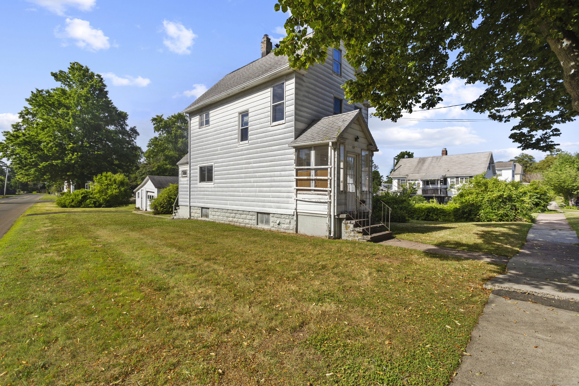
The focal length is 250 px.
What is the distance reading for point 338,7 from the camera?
5781 millimetres

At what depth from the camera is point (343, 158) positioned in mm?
10273

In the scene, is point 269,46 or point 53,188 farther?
point 53,188

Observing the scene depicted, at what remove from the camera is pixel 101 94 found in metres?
40.2

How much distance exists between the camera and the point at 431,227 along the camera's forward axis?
41.2ft

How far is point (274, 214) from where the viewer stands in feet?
39.5

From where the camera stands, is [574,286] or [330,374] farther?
[574,286]

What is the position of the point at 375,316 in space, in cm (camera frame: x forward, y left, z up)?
(377, -132, -190)

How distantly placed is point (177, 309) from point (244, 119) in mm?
11370

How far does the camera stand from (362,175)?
1152 cm

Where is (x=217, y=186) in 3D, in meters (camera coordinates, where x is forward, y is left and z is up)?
(15.30, 4.45, 0.39)

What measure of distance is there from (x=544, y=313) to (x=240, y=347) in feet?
15.4

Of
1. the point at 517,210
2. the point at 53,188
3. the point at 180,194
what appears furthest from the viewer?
the point at 53,188

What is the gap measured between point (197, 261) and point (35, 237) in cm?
864

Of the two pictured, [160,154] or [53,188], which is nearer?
[160,154]

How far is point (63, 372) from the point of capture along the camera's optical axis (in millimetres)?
2602

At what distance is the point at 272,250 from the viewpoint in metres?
8.01

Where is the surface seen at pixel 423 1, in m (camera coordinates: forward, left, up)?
(6.21, -3.39, 4.83)

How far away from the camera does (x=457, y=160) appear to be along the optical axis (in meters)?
41.3

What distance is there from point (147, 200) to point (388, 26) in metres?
29.8

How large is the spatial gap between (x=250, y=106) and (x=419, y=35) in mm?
8255

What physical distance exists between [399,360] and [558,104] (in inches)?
383

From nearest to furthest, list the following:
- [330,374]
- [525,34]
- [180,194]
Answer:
[330,374] < [525,34] < [180,194]
